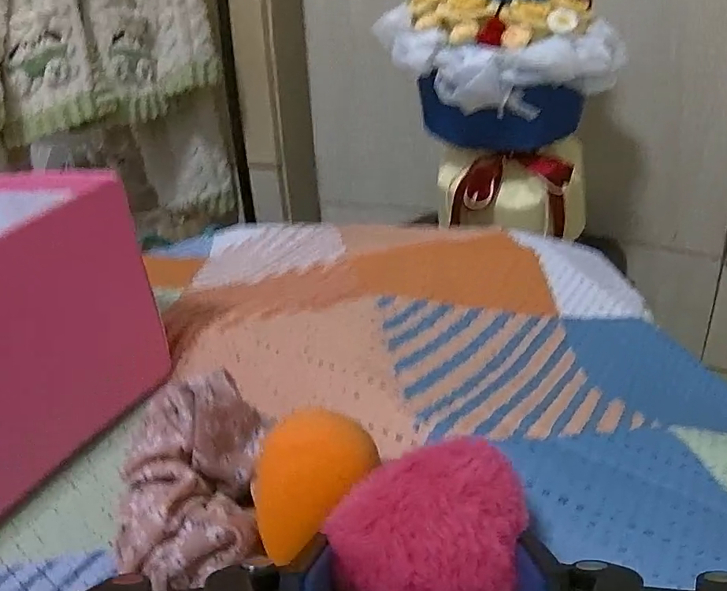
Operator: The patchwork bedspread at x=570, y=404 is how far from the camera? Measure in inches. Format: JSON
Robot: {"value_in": 10.1}
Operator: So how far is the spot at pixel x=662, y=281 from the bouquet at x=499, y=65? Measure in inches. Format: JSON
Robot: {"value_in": 18.4}
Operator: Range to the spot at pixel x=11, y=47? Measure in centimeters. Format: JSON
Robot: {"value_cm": 83.1}
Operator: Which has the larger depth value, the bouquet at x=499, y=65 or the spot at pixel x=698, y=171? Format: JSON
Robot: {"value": "spot at pixel x=698, y=171"}
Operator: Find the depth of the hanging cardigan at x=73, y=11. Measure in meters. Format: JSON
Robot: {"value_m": 0.889}
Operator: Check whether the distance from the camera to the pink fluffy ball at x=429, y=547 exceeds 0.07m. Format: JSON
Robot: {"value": true}
